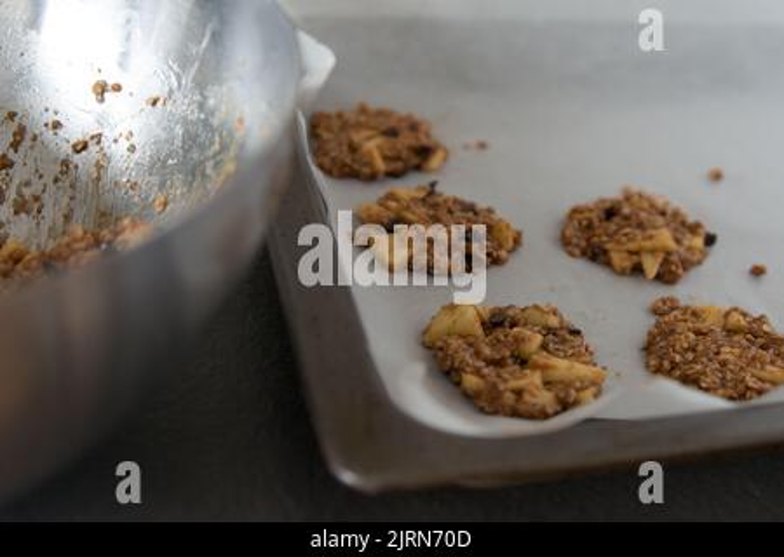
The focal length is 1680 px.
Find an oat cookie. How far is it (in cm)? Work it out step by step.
Position in the image: (514, 359)
Opposite edges: (424, 333), (601, 385)
Apparent span = √((601 - 424)² + (385 - 333)²) = 184 px
True span ≈ 7.2 cm
Depth = focal length × true span / apparent span = 1680 × 7.2 / 184 = 65.7 cm
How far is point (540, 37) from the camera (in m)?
0.857
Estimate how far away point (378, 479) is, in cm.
56.5
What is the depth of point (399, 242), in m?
0.722
